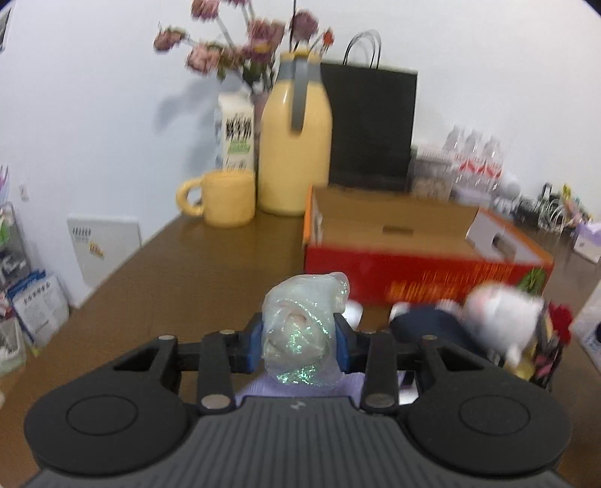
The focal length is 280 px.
<question>Depth reading at point column 312, row 374? A rough figure will do.</question>
<answer>133 mm</answer>
<question>What's the depth of point column 186, row 274 in this frame? A rough figure will do.</question>
<answer>325 mm</answer>
<question>Based on this photo, what's the distance between point column 186, row 274 and the box at column 413, row 273? A rough figure will do.</question>
<answer>259 mm</answer>
<question>Report the depth value at point column 237, row 70. A rough figure will do.</question>
<answer>528 mm</answer>
<question>The box at column 413, row 273 — depth? A rough figure will do.</question>
<answer>261 mm</answer>
